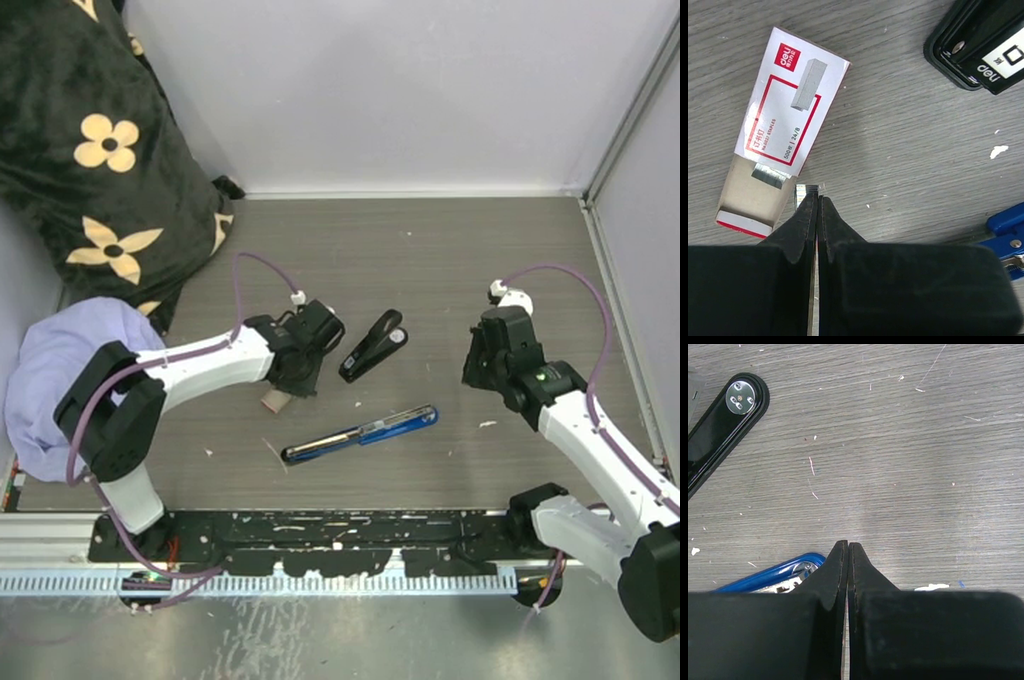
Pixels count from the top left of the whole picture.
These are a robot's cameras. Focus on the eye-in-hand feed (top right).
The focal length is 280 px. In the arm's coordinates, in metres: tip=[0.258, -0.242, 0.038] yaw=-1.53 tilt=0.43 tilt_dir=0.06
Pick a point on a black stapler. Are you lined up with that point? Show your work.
Black stapler: at (987, 42)
Going straight down, the gripper lands at: (816, 178)
Offset right in the picture ≈ 0.062 m
Offset up in the picture ≈ 0.080 m
Picture right, in the arm's axes = (cos(yaw), sin(yaw)) = (cos(-1.53), sin(-1.53)) = (0.041, -0.999)
Picture up, in the arm's axes = (-sin(yaw), cos(yaw)) = (0.999, 0.041)
Move = offset right × picture right + offset up × picture up = 0.062 × (0.041, -0.999) + 0.080 × (0.999, 0.041) = (0.082, -0.059) m
New position = tip + move = (0.258, -0.242) + (0.082, -0.059) = (0.340, -0.301) m
Length of the move = √(0.082² + (-0.059)²) = 0.101 m
Lined up (within 0.02 m)? 0.101 ≥ 0.02, so no
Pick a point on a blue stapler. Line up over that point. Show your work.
Blue stapler: at (1015, 224)
Going straight down, the gripper lands at: (816, 178)
Offset right in the picture ≈ 0.127 m
Offset up in the picture ≈ -0.026 m
Picture right, in the arm's axes = (cos(yaw), sin(yaw)) = (cos(-1.53), sin(-1.53)) = (0.041, -0.999)
Picture up, in the arm's axes = (-sin(yaw), cos(yaw)) = (0.999, 0.041)
Move = offset right × picture right + offset up × picture up = 0.127 × (0.041, -0.999) + (-0.026) × (0.999, 0.041) = (-0.021, -0.128) m
New position = tip + move = (0.258, -0.242) + (-0.021, -0.128) = (0.237, -0.370) m
Length of the move = √((-0.021)² + (-0.128)²) = 0.130 m
Lined up to begin with (within 0.02 m)? 0.130 ≥ 0.02, so no
